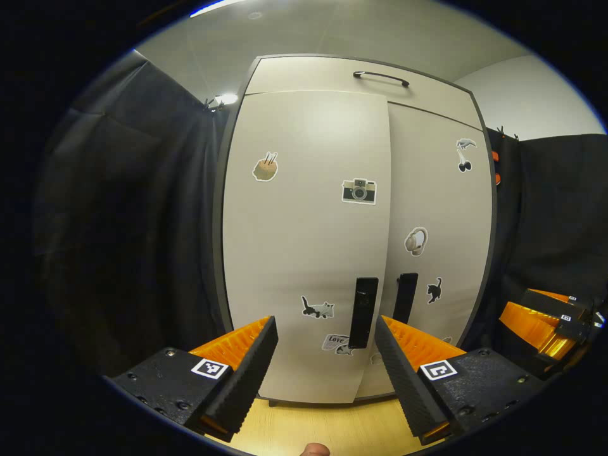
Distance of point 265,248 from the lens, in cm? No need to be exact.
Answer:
~24 cm
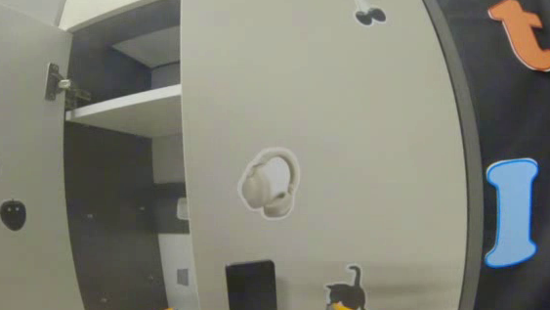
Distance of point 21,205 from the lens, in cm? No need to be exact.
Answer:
~28 cm
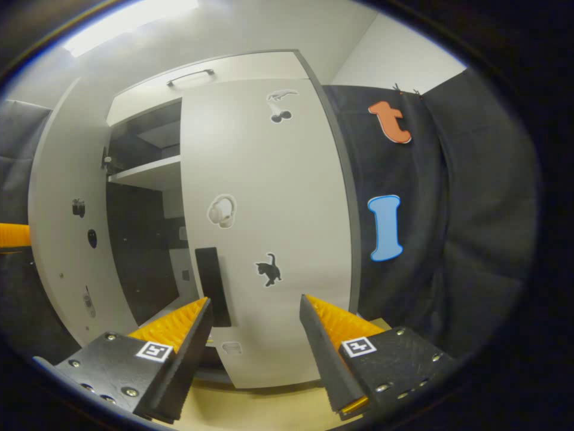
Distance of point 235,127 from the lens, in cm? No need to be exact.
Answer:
~28 cm
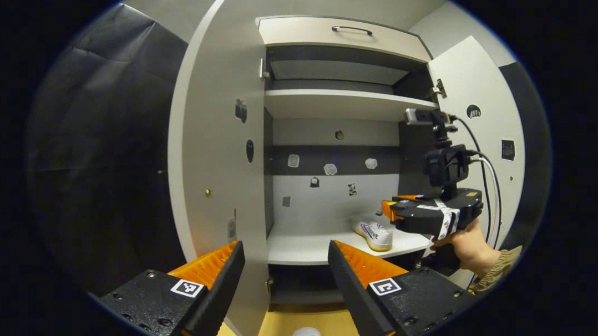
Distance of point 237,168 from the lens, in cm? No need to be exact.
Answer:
~22 cm
